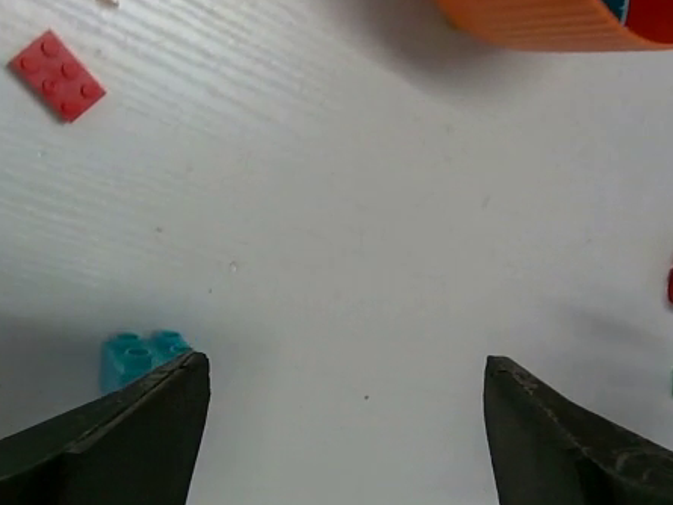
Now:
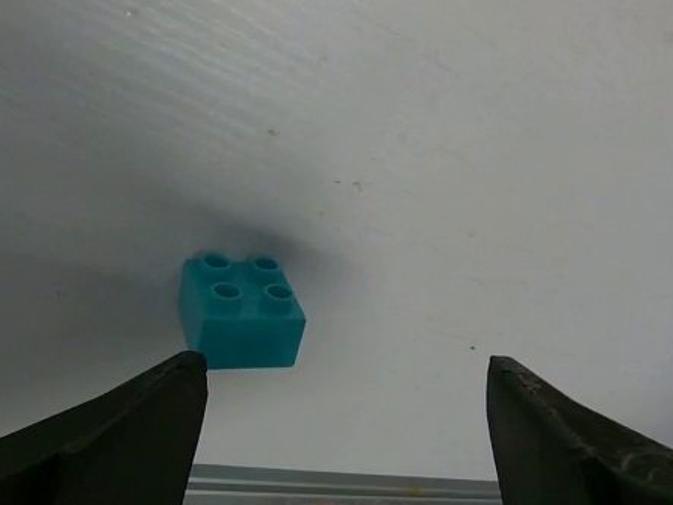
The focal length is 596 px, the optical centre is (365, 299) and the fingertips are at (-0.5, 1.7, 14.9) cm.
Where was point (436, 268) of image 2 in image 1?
[315, 325]
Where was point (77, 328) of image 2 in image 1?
[13, 415]
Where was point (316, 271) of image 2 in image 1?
[214, 338]
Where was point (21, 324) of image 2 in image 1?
out of view
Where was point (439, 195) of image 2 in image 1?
[304, 265]
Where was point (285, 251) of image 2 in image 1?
[184, 323]
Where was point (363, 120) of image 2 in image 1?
[229, 212]
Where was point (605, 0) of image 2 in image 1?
[391, 110]
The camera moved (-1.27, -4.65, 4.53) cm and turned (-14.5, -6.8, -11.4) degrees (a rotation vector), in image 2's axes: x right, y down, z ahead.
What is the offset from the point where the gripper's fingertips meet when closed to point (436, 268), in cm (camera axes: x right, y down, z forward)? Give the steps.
In image 1: (315, 325)
Lens distortion: small
Corrected for the turn = (315, 325) rotated by (14.5, 6.8, 11.4) degrees = (396, 170)
Shift in y = 170 − 268 = -98 px
Pixels from centre = 170 − 299 = -129 px
Depth = (focal length × move down − pixels from centre × move ahead) / shift = (596 × (-4.65) − (-129) × 4.53) / (-98) = (-2771.4 − (-584.37)) / (-98) = -2187.03 / (-98) = 22.3 cm
Right of the camera = (x − centre x) × depth / focal length = (436 − 365) × 22.3 / 596 = 2.7 cm
Down from the camera = (y − centre y) × depth / focal length = (268 − 299) × 22.3 / 596 = -1.2 cm
From the fingertips = (right, down, depth) − fingertips = (2.7, -1.2, 22.3) − (-0.5, 1.7, 14.9) = (3.2, -2.9, 7.4) cm
Between the fingers? no
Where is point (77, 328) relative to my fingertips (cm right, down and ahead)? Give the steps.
In image 1: (13, 415)
Lens distortion: small
Corrected for the turn = (13, 415) rotated by (14.5, 6.8, 11.4) degrees = (103, 201)
Shift in y = 201 − 328 = -127 px
Pixels from centre = 201 − 299 = -98 px
Depth = (focal length × move down − pixels from centre × move ahead) / shift = (596 × (-4.65) − (-98) × 4.53) / (-127) = (-2771.4 − (-443.94)) / (-127) = -2327.46 / (-127) = 18.3 cm
Right of the camera = (x − centre x) × depth / focal length = (77 − 365) × 18.3 / 596 = -8.8 cm
Down from the camera = (y − centre y) × depth / focal length = (328 − 299) × 18.3 / 596 = 0.9 cm
From the fingertips = (right, down, depth) − fingertips = (-8.8, 0.9, 18.3) − (-0.5, 1.7, 14.9) = (-8.3, -0.8, 3.4) cm
Between the fingers? no
